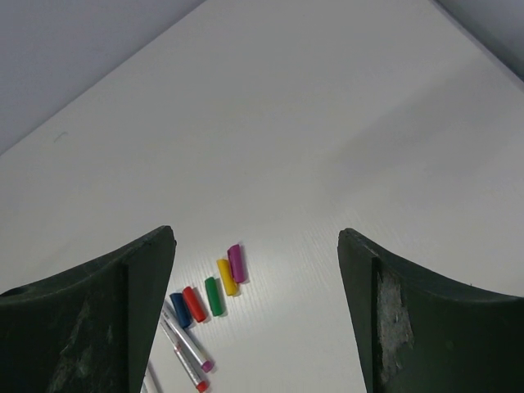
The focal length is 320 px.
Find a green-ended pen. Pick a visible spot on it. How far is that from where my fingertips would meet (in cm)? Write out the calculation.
Where the fingertips would meet: pixel (261, 230), depth ≈ 14.9 cm
Green-ended pen: pixel (214, 298), depth ≈ 35.5 cm
Forward = object depth − fingertip depth = 35.5 − 14.9 = 20.6 cm
Right of the fingertips ≈ -5.7 cm
Down from the fingertips ≈ 9.8 cm
Straight-line distance = √(forward² + right² + down²) = √(20.6² + (-5.7)² + 9.8²) = 23.5 cm
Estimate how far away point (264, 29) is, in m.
0.468
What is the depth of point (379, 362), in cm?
9.5
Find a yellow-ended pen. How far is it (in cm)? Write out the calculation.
Location: (230, 286)
Edges: (221, 258), (233, 295)
Apparent size = √((233 − 221)² + (295 − 258)²) = 39 px
True size ≈ 4.2 cm
Depth = focal length × true size / apparent size = 320 × 4.2 / 39 = 34.5 cm
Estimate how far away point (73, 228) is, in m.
0.499
